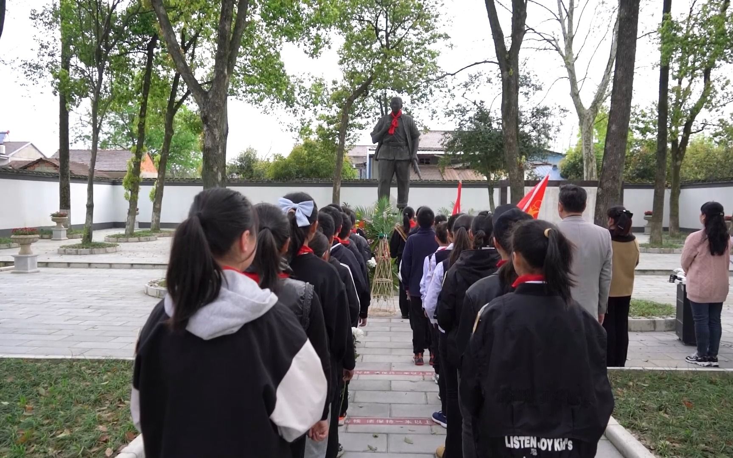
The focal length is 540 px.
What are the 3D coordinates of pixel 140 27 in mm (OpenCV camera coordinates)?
(-7377, -6561, 17688)

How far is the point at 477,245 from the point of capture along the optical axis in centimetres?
343

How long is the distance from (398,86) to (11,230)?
52.5ft

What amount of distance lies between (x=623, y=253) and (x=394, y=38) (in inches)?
565

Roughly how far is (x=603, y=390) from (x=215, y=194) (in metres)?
1.65

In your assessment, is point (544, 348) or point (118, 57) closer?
point (544, 348)

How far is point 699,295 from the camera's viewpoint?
5543 millimetres

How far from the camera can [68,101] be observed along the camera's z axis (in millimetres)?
17984

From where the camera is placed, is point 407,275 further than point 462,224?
Yes

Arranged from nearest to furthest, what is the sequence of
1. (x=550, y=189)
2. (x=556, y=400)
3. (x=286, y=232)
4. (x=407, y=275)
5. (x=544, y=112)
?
(x=556, y=400) → (x=286, y=232) → (x=407, y=275) → (x=550, y=189) → (x=544, y=112)

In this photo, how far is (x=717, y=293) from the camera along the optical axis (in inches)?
216

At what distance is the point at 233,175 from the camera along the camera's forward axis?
29750 mm

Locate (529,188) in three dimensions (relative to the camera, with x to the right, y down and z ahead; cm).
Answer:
(547, -135, 1825)

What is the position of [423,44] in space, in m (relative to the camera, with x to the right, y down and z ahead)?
(1.87, -6.08, 17.89)

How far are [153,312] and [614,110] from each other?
6740 millimetres

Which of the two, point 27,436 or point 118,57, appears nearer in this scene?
point 27,436

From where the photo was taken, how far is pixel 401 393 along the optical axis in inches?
194

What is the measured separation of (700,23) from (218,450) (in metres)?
15.2

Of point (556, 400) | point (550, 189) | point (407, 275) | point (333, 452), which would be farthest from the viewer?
point (550, 189)

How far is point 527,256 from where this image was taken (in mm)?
2189

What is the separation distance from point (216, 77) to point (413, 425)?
255 inches

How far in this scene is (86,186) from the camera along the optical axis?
27.1 m

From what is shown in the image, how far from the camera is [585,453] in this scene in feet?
6.94
